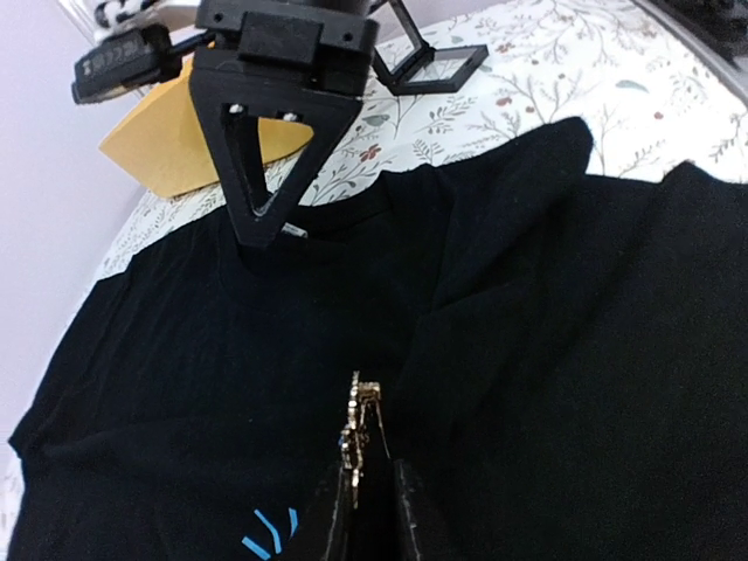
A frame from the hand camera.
- Do we move right or left to line up with the black fabric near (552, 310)? Reply in plain English.
- For the black fabric, it's right.
- Does the TCP fall short of the black fabric after 2 in along its heading? Answer yes or no.
- Yes.
